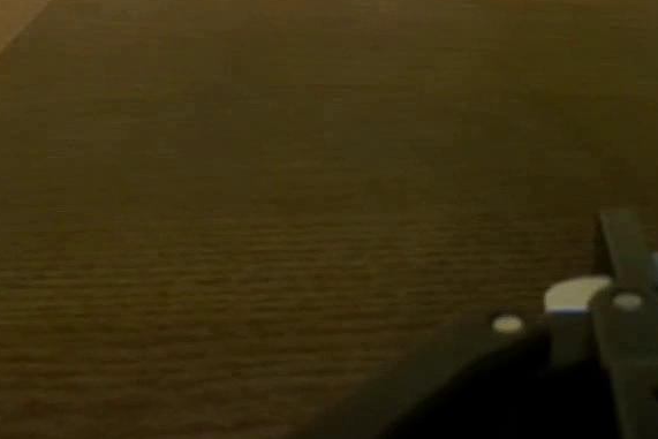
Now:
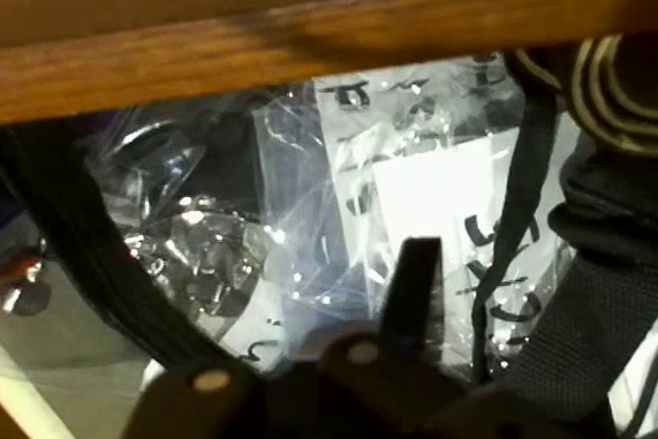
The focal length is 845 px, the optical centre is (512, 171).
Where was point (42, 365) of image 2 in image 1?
out of view
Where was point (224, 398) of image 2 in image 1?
on the gripper
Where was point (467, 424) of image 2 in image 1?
on the gripper
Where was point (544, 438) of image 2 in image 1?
on the gripper
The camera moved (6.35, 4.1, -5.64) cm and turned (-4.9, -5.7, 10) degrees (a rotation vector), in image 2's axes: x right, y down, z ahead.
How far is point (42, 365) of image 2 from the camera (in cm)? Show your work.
Same point in image 1: out of view, so can't triangulate
Depth by eye ≈ 23.6 cm
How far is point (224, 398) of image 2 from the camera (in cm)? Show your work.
Same point in image 1: it moves with the camera, so can't triangulate
Depth by eye ≈ 10.4 cm
